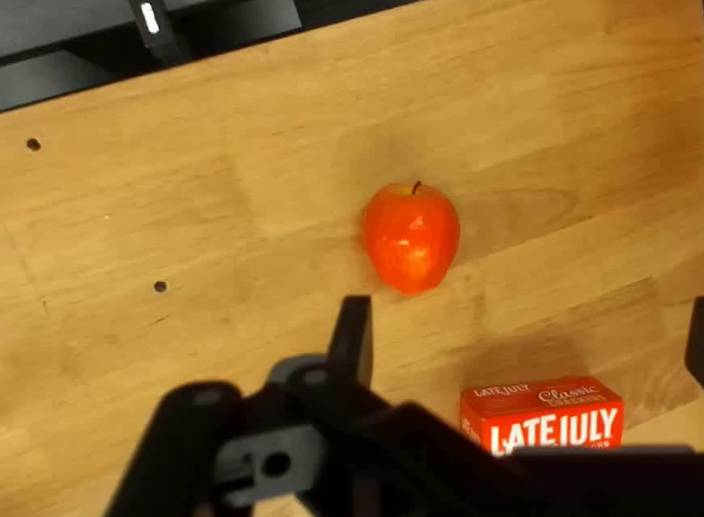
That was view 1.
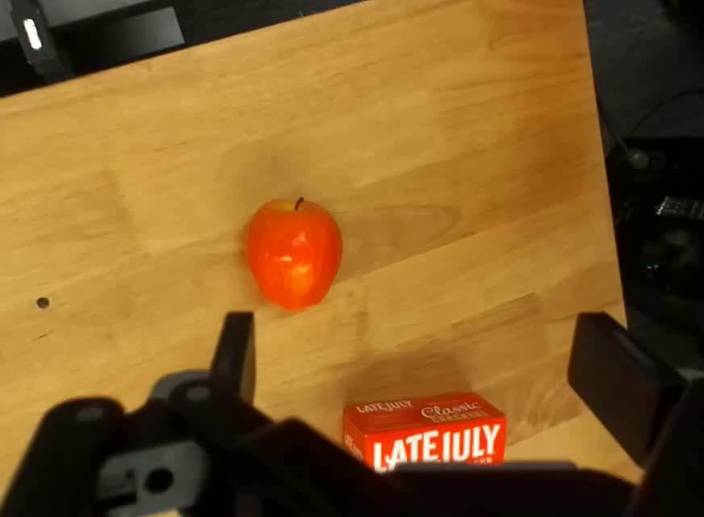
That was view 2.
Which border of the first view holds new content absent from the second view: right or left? Left
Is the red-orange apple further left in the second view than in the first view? Yes
